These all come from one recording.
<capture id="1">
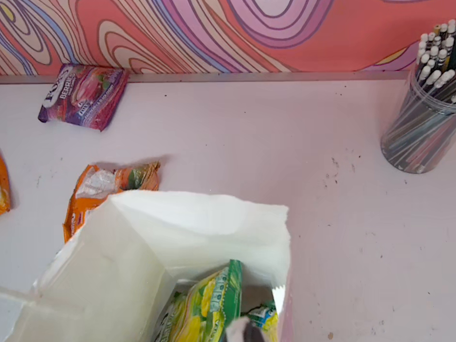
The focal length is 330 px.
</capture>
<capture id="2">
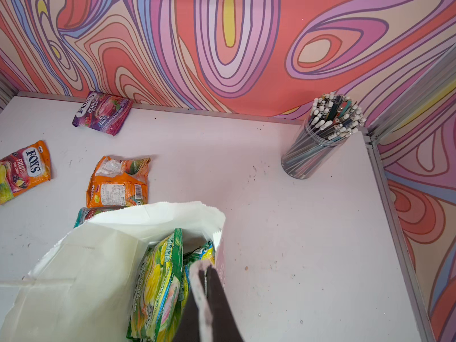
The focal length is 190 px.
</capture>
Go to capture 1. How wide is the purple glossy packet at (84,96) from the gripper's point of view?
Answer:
14 cm.
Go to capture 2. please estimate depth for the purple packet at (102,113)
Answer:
56 cm.
